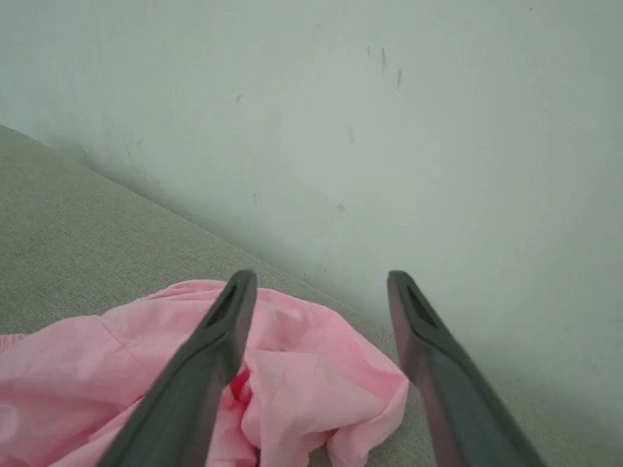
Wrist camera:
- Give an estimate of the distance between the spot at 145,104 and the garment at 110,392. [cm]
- 37.5 centimeters.
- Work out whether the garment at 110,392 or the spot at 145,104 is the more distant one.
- The spot at 145,104.
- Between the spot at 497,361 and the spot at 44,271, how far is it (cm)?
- 48.3 centimeters.
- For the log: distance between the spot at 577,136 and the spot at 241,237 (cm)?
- 41.2 centimeters.
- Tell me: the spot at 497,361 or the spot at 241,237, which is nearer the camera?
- The spot at 497,361.
